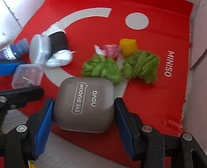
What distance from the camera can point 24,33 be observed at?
0.653ft

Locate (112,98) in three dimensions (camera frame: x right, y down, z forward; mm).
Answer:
(7, 12, 114)

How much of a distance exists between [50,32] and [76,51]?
4.4cm

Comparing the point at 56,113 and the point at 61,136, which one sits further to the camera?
the point at 61,136

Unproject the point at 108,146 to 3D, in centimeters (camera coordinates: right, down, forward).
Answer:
(0.6, 5.7, 12.0)

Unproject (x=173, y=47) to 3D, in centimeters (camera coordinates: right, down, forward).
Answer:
(8.8, -4.1, 15.7)

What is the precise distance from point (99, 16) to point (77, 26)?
0.036m

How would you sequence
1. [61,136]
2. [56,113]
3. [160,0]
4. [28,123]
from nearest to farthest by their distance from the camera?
[28,123]
[56,113]
[61,136]
[160,0]

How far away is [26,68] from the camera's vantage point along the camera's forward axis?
0.145 meters

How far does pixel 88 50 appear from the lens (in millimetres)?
171

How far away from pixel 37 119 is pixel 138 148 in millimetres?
64

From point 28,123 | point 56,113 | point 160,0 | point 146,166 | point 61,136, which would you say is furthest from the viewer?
point 160,0

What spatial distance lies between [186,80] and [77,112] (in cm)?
11.9

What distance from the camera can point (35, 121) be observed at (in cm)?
8.2

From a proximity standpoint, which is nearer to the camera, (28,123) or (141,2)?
(28,123)

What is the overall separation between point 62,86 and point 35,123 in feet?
0.152

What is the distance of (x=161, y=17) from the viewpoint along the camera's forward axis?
0.173 m

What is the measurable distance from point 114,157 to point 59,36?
147mm

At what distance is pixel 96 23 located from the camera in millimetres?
187

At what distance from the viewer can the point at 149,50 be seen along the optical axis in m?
0.160

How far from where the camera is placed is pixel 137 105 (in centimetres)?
13.6

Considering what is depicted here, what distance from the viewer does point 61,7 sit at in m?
0.210

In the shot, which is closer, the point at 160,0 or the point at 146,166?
the point at 146,166
